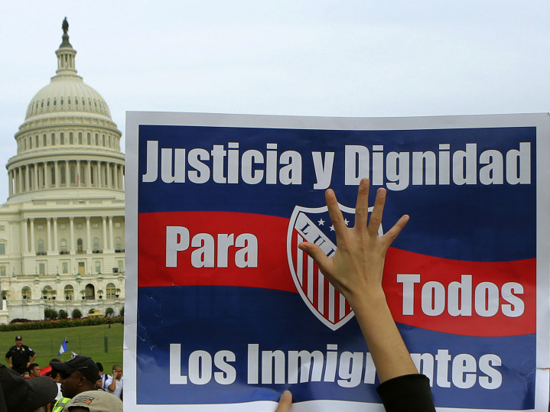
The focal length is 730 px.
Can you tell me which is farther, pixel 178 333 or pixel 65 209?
pixel 65 209

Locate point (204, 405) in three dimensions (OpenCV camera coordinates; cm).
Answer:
(-18, 51, 184)

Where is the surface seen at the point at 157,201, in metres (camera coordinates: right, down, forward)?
(-0.31, -0.01, 1.89)

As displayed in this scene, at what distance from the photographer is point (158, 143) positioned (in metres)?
1.89

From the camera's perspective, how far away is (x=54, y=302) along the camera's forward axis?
55.6 metres

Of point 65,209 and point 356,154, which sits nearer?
point 356,154

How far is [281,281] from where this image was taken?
6.19ft

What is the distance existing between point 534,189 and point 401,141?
36cm

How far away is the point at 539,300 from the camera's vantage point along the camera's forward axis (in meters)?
1.85

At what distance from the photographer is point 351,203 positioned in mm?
1885

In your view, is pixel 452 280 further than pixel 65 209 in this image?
No

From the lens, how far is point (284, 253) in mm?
1893

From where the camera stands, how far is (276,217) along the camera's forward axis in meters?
1.89

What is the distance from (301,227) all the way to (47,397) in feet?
4.99

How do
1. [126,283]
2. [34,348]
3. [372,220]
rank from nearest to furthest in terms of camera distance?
[372,220] → [126,283] → [34,348]

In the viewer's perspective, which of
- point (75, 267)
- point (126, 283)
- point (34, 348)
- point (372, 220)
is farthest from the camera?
point (75, 267)

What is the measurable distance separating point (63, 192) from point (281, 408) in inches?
3206

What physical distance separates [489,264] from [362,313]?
533mm

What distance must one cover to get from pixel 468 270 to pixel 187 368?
766 millimetres

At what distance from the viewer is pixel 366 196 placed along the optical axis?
5.25ft

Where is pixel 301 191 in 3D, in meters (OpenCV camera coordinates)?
(0.07, -0.04, 1.89)

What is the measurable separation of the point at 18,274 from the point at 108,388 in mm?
72621

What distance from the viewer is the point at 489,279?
1.88 m
